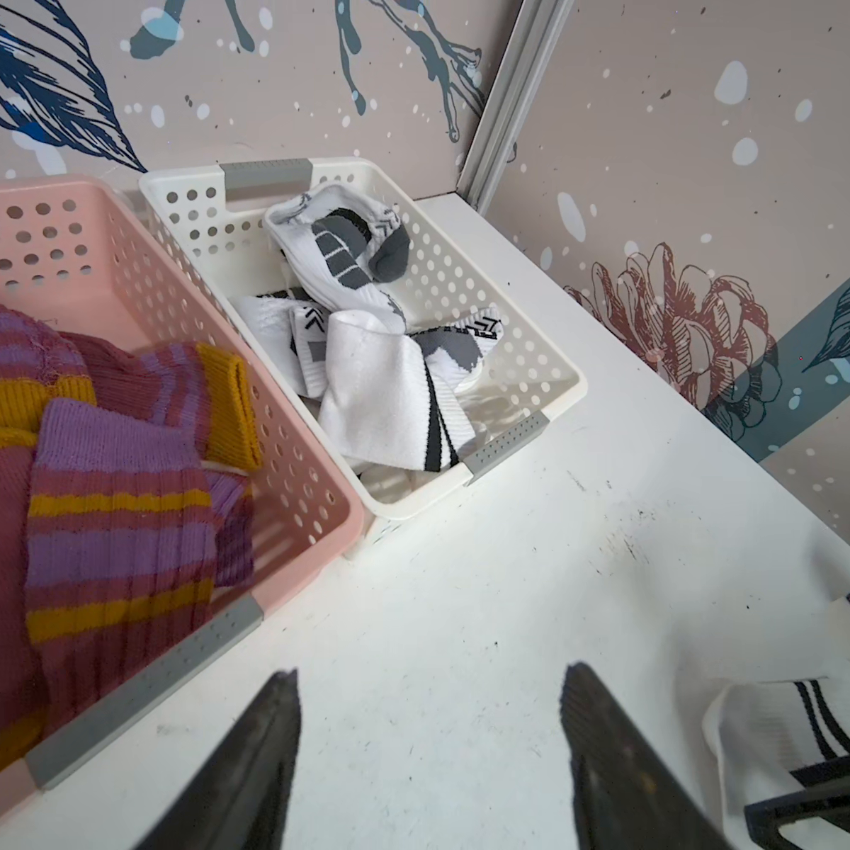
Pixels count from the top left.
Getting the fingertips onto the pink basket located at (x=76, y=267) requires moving 24.7 centimeters to the left, 2.3 centimeters up and 28.5 centimeters forward.
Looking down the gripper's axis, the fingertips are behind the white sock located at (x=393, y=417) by 18.1 centimeters.
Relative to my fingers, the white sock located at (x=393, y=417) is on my left.
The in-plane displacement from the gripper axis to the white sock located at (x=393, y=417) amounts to 1.8 centimeters to the left and 3.6 centimeters down.
